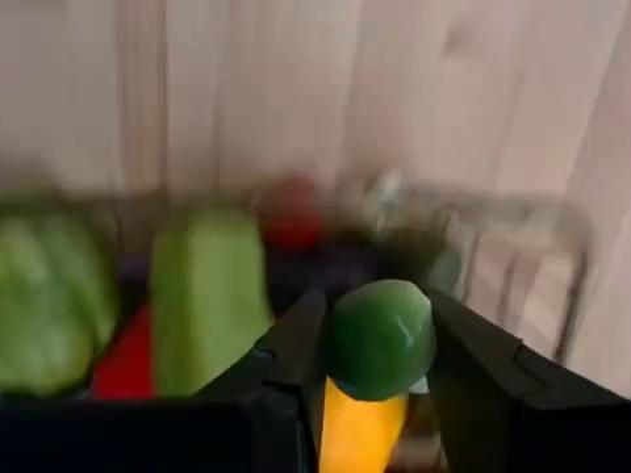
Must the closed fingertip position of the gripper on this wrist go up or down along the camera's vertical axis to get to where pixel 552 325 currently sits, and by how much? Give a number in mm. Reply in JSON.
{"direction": "down", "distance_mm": 45}

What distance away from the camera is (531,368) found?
64 millimetres

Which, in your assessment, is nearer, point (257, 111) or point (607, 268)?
point (257, 111)

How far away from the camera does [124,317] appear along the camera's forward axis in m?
0.235

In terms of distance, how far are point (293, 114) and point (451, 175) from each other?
9.9 cm

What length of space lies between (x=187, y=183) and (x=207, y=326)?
104 millimetres

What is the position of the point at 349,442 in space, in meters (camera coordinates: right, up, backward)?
(0.015, -0.094, -0.194)

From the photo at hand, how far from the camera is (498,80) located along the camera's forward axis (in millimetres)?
231

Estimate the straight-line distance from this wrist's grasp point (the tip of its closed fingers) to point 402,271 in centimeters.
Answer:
8.4

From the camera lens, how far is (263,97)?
0.230 m

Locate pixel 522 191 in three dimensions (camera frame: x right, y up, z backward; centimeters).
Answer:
(12.8, 2.8, -25.7)

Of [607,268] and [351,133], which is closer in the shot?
[351,133]

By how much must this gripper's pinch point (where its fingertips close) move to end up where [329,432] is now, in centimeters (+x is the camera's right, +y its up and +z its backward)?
(-0.9, -7.0, -8.3)

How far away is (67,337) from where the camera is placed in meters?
0.214

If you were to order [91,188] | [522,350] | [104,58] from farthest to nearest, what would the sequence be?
[91,188]
[104,58]
[522,350]

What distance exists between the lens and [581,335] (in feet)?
0.998

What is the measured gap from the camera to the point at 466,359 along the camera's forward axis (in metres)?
0.074

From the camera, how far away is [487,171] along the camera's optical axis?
0.824 ft

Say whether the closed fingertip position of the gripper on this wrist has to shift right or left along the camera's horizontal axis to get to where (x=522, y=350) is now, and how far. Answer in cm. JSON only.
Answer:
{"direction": "right", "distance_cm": 2.0}

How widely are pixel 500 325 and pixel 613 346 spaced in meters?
0.096

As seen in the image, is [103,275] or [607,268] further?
[607,268]

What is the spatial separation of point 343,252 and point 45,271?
5.82 inches

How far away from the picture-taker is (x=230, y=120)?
0.768ft

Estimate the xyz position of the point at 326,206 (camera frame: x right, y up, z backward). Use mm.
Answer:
(7, 18, -256)

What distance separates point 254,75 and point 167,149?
63 mm

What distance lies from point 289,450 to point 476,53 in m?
0.231

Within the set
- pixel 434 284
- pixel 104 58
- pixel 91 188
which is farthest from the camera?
pixel 91 188
